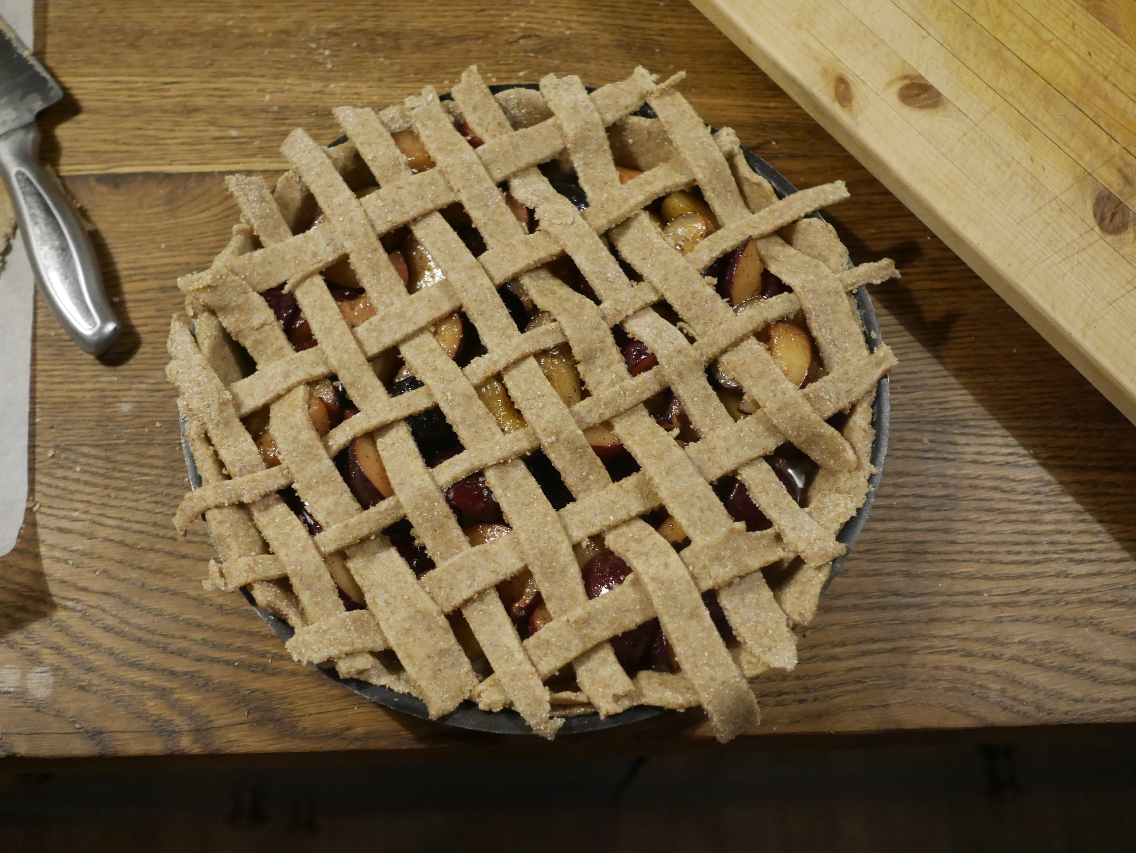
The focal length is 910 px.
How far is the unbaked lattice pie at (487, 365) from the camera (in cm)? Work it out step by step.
Opposite edges: (167, 365), (894, 365)
Real size ~ 27.8 cm
Size in the image = 894 - 167 = 727 px
Depth = focal length * real size / size in the image = 910 * 27.8 / 727 = 34.8 cm
